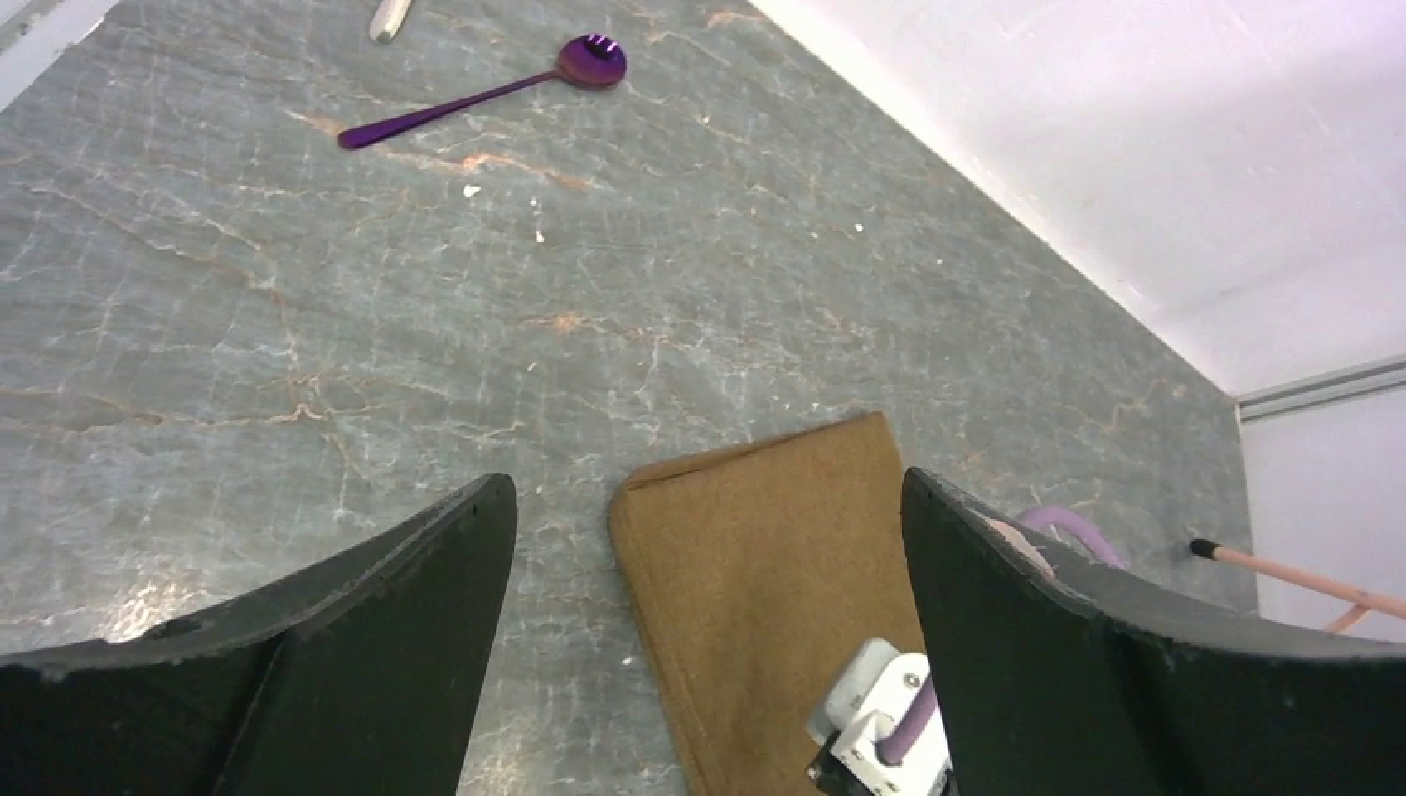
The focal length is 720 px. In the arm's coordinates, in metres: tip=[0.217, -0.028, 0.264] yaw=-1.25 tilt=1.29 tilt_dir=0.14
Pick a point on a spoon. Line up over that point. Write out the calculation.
Spoon: at (587, 67)
Spot straight below the gripper: (438, 597)
Error right in the image ≈ 0.050 m
Error up in the image ≈ 0.350 m
Image right, in the arm's axes = (cos(yaw), sin(yaw)) = (cos(-1.25), sin(-1.25)) = (0.315, -0.949)
Image up, in the arm's axes = (-sin(yaw), cos(yaw)) = (0.949, 0.315)
Move = error right · image right + error up · image up = 0.050 · (0.315, -0.949) + 0.350 · (0.949, 0.315) = (0.348, 0.063) m
Goal = tip + move = (0.217, -0.028) + (0.348, 0.063) = (0.565, 0.035) m
Distance to move = √(0.348² + 0.063²) = 0.354 m
Already lined up (within 0.02 m)? 0.354 ≥ 0.02, so no
